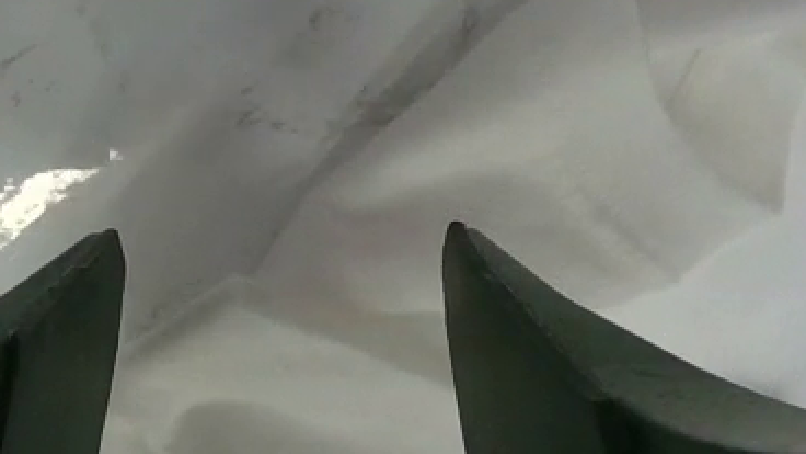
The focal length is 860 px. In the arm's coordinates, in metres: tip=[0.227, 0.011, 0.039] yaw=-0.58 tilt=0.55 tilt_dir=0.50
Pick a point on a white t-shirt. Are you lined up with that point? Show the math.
White t-shirt: pixel (517, 143)
Where the gripper would land: (238, 179)
Gap right in the image: about 0.056 m
Gap up in the image: about 0.006 m
Image right, in the arm's axes = (cos(yaw), sin(yaw)) = (cos(-0.58), sin(-0.58)) = (0.836, -0.548)
Image up, in the arm's axes = (-sin(yaw), cos(yaw)) = (0.548, 0.836)
Move = gap right * image right + gap up * image up = 0.056 * (0.836, -0.548) + 0.006 * (0.548, 0.836) = (0.050, -0.026) m
New position = tip + move = (0.227, 0.011) + (0.050, -0.026) = (0.277, -0.015) m
Length of the move = sqrt(0.050^2 + (-0.026)^2) = 0.056 m
Lined up (within 0.02 m)? 0.056 >= 0.02, so no
